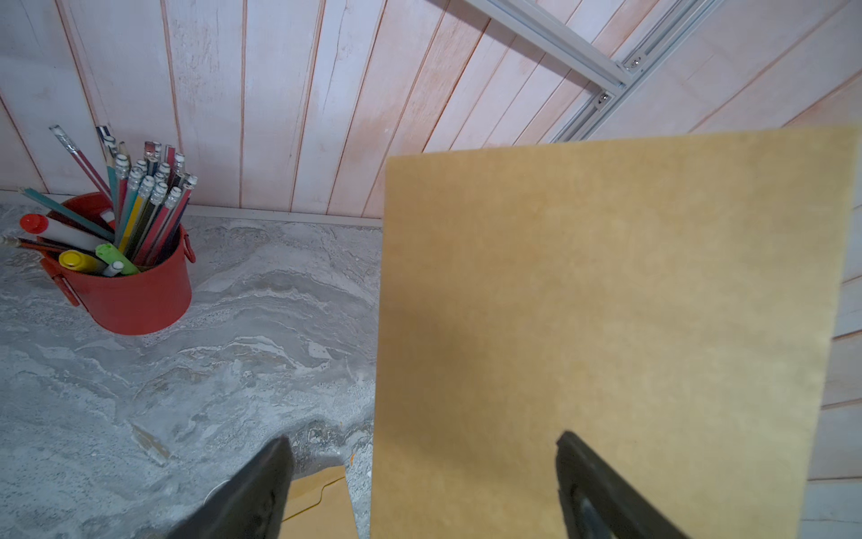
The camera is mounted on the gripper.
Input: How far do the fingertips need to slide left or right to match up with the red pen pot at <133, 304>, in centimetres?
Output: It comes to 28.0 centimetres to the left.
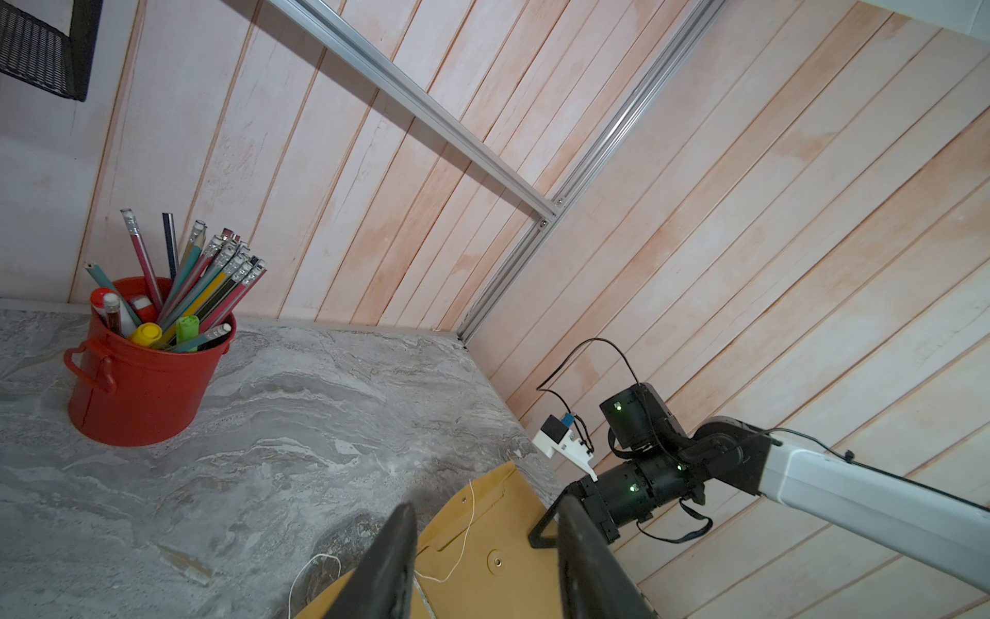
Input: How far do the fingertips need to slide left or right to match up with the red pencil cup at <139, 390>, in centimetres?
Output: It comes to 28.6 centimetres to the left.
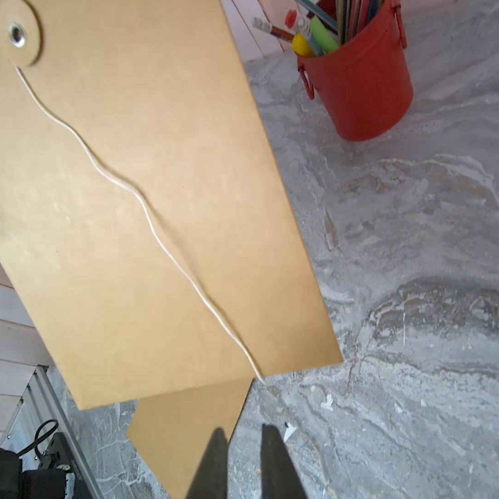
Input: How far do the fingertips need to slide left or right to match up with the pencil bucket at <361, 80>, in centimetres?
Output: It comes to 11.2 centimetres to the right.
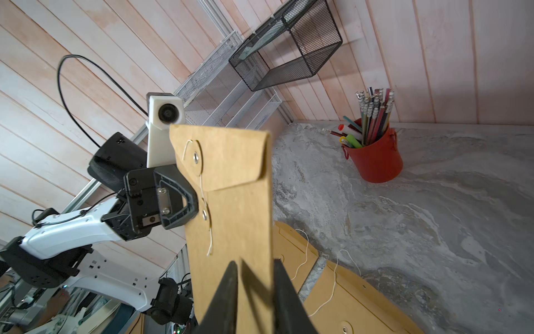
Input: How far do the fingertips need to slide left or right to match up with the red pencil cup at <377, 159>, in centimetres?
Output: It comes to 25.2 centimetres to the right.
